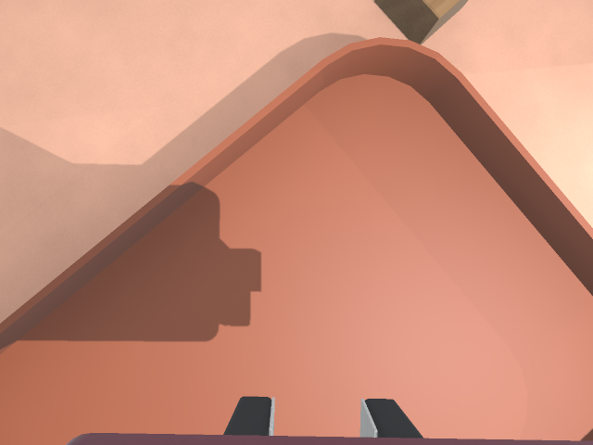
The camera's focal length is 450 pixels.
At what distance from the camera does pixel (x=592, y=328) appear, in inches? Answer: Approximately 8.9 inches
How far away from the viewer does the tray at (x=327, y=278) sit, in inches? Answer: Approximately 8.7 inches
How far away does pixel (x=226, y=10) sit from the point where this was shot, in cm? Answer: Approximately 22.7 centimetres
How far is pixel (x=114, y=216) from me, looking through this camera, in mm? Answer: Approximately 220 millimetres
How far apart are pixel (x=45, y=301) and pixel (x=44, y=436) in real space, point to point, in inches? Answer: Approximately 2.8 inches
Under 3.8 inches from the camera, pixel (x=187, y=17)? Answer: No
